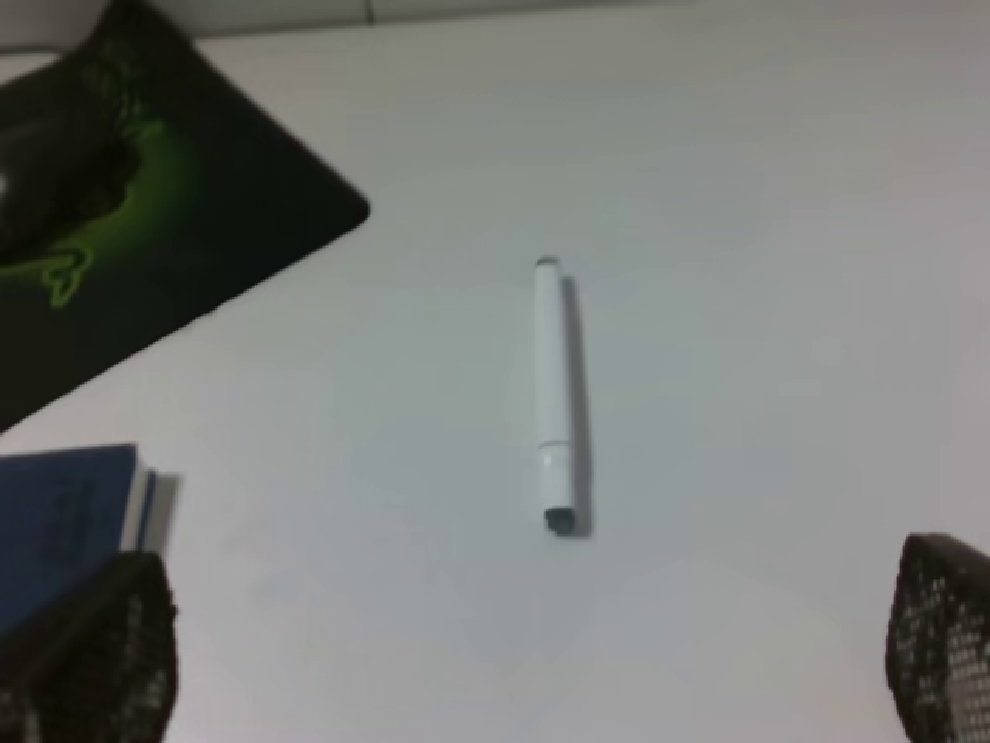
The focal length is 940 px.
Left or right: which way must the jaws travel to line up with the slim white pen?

Looks like right.

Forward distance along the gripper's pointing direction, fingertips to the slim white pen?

About 28.0 centimetres along the axis.

